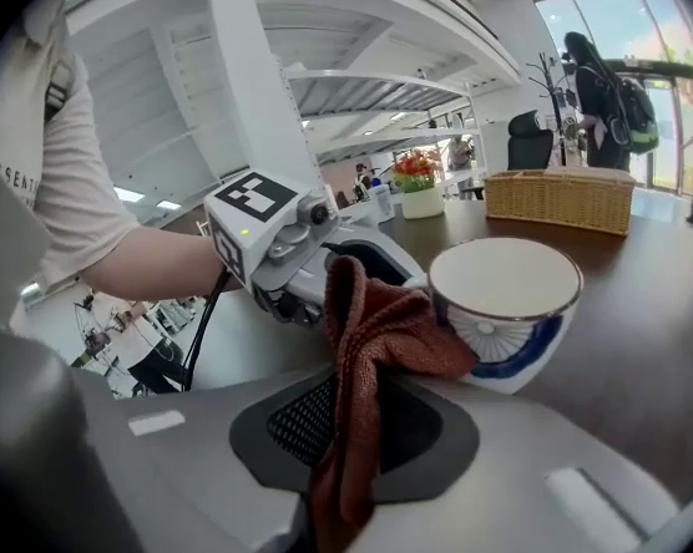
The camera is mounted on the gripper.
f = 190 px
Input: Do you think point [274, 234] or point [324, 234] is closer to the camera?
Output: point [274, 234]
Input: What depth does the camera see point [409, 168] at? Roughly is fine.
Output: roughly 43 cm
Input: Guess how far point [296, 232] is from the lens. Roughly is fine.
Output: roughly 15 cm
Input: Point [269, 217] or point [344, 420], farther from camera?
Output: point [269, 217]
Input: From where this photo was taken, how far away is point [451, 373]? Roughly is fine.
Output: roughly 8 cm
